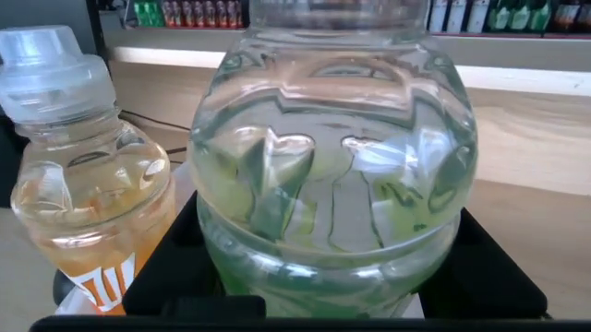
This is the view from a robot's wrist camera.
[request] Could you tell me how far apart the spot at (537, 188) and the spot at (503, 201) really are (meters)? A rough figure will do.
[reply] 0.06 meters
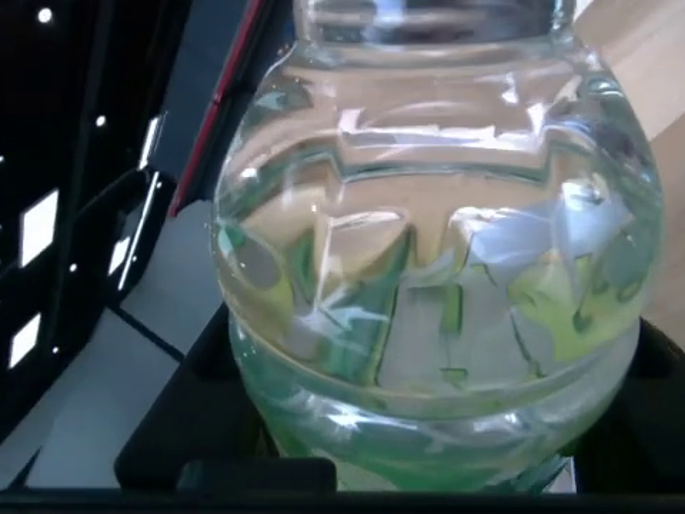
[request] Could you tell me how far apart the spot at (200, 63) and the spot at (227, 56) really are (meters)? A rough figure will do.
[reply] 0.21 meters
